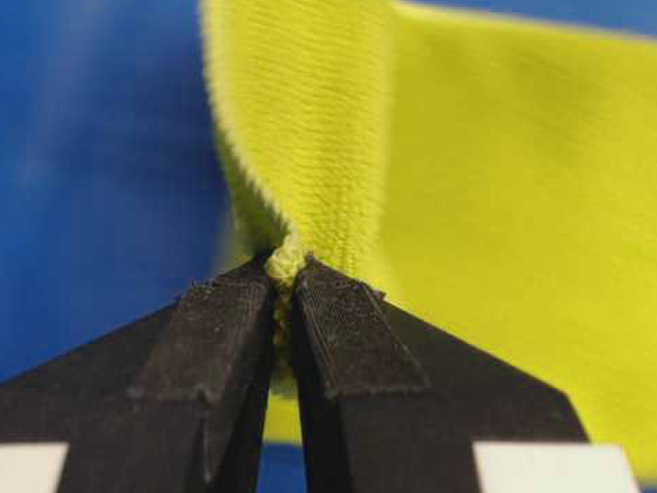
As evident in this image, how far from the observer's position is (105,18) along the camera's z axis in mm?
278

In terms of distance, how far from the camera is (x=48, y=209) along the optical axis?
0.838 feet

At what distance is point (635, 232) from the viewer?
249 millimetres

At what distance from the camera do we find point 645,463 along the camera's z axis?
22.9 cm

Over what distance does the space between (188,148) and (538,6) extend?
118 millimetres

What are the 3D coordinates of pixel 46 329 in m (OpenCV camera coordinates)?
(-0.079, 0.023, 0.243)

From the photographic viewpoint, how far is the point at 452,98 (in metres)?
0.261

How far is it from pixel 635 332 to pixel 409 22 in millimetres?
111

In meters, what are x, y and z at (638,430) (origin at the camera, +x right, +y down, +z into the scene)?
(0.080, 0.048, 0.232)

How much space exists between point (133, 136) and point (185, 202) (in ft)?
0.091

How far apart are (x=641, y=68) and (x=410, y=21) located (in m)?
0.069

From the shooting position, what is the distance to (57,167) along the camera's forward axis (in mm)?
260

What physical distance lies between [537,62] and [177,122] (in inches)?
4.27

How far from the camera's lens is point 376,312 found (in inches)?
4.34

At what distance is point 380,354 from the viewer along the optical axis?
0.095m

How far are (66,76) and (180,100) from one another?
37mm

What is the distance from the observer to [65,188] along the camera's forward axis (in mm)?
258

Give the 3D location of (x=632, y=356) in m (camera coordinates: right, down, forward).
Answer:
(0.081, 0.029, 0.238)
